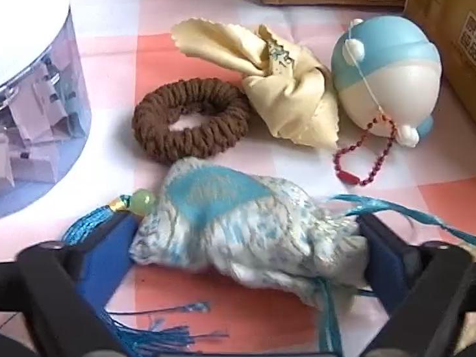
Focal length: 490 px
Should someone behind the camera, looking the same way, grab the blue-white round toy with their right or left hand to avoid reaching across their body?
1. left
2. right

2.

Scanning this photo from top to bottom, which of the blue patterned sachet at pixel <245, 229> or the blue-white round toy do you reach last?
1. the blue-white round toy
2. the blue patterned sachet

2.

If I put my fingers on the right side of the blue patterned sachet at pixel <245, 229>, from the camera's view, are they between the blue patterned sachet at pixel <245, 229> and the blue-white round toy?
1. no
2. yes

2.

Reading the picture as a north-up map, is the blue patterned sachet at pixel <245, 229> further south than the blue-white round toy?
1. no
2. yes

2.

